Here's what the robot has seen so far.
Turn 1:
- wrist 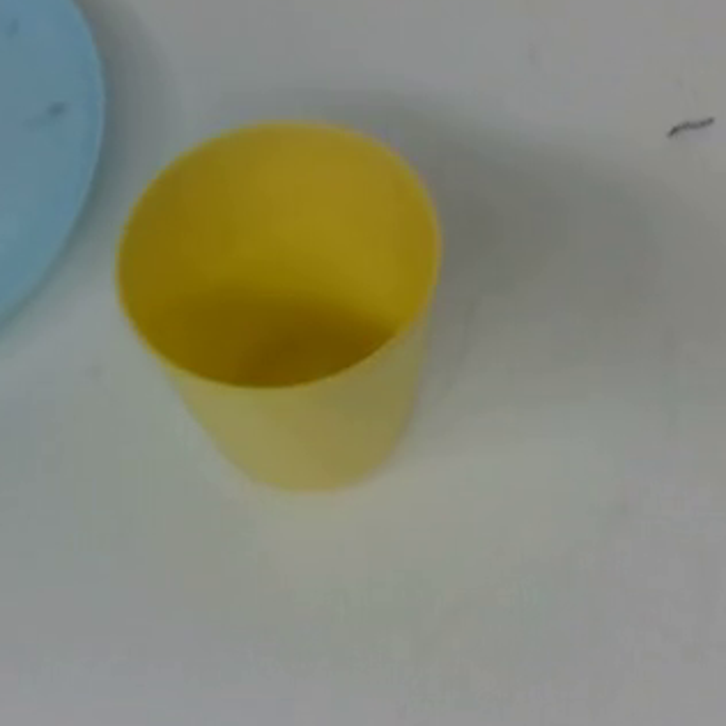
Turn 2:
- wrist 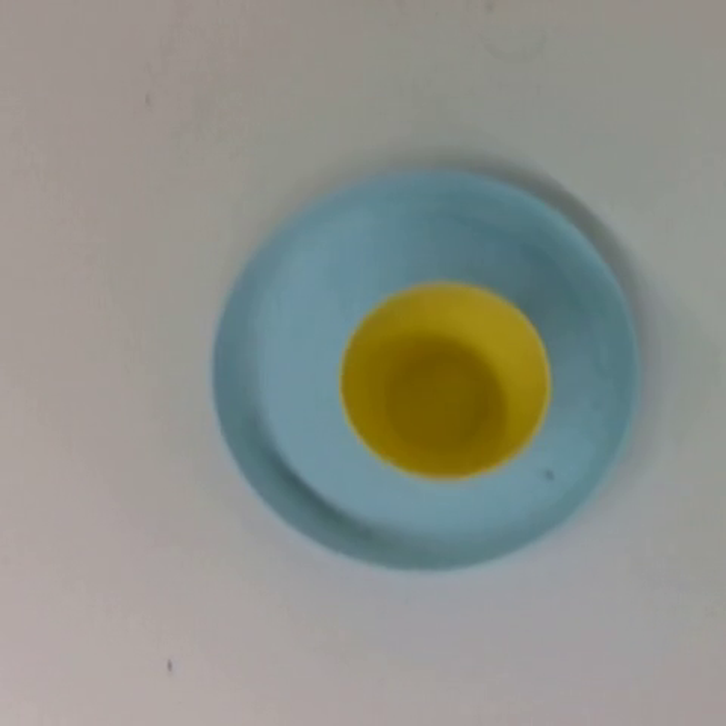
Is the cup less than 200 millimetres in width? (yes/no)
yes

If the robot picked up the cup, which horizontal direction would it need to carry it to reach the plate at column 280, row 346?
left

